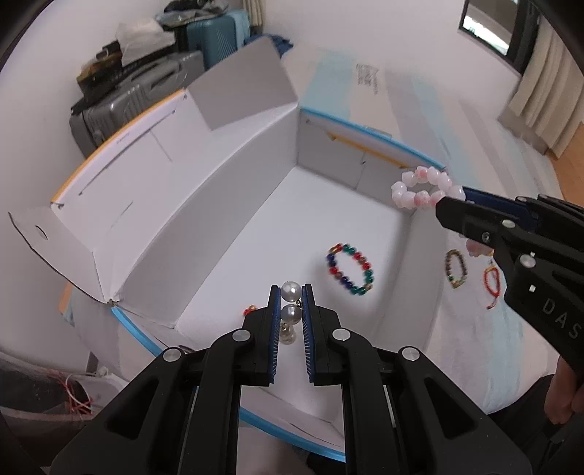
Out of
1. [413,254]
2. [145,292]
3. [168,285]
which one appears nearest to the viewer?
[145,292]

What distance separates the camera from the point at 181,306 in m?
0.24

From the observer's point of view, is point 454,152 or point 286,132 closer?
point 286,132

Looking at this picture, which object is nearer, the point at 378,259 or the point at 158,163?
the point at 378,259

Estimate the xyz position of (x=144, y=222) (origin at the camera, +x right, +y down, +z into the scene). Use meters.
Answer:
(-0.223, -0.027, 0.291)

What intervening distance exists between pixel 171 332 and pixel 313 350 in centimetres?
20.5

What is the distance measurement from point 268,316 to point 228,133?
1.222 ft

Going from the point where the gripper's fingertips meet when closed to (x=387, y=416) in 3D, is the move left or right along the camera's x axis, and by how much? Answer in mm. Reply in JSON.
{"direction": "right", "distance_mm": 25}

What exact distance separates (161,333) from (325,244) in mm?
228

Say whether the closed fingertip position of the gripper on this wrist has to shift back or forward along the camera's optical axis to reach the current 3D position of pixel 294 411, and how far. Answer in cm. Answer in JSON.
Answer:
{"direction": "forward", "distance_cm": 4.5}

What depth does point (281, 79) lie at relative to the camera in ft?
0.85

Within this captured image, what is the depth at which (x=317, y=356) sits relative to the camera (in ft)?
0.23

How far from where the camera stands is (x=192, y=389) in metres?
0.06

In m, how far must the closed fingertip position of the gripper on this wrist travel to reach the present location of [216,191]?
0.14

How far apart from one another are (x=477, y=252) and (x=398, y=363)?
0.09 m

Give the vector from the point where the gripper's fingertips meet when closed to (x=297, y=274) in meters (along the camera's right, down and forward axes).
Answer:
(0.010, 0.008, 0.149)

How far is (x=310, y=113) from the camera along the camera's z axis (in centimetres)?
28.3

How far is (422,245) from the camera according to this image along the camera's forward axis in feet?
0.79

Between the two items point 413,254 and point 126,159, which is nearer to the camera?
point 413,254

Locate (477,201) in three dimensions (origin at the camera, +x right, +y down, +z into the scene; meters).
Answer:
(0.114, -0.024, 0.100)

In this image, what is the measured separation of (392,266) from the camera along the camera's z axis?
28.9 centimetres

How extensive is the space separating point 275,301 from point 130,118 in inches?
21.92

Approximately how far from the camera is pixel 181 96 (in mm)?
339

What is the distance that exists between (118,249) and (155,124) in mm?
230

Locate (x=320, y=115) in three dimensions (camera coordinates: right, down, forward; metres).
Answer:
(0.042, -0.174, 0.278)

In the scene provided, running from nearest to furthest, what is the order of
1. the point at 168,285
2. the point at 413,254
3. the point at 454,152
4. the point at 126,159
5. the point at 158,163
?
the point at 168,285, the point at 413,254, the point at 126,159, the point at 158,163, the point at 454,152

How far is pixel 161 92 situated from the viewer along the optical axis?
441 millimetres
